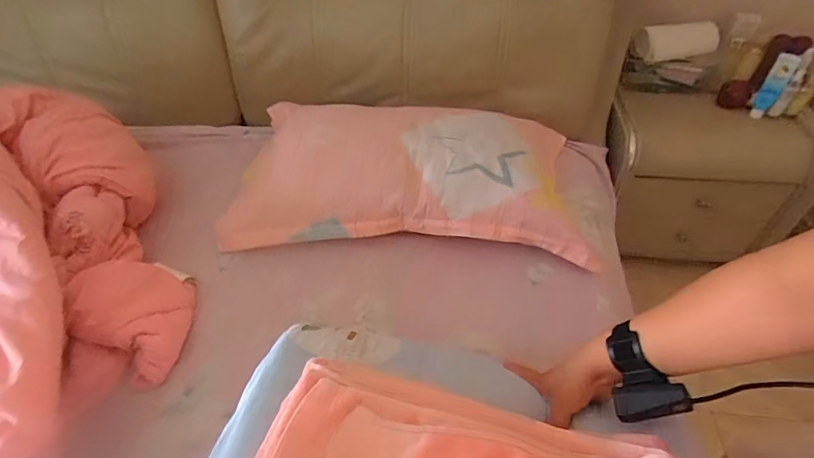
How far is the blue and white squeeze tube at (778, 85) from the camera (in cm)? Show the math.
Opposite edges: (792, 54), (754, 118)
Physical size ≈ 18.7 cm
Size in pixels = √((792 − 754)² + (118 − 54)²) = 74 px
Focal length ≈ 440 px
Distance = focal length × physical size / size in pixels = 440 × 18.7 / 74 = 111.2 cm
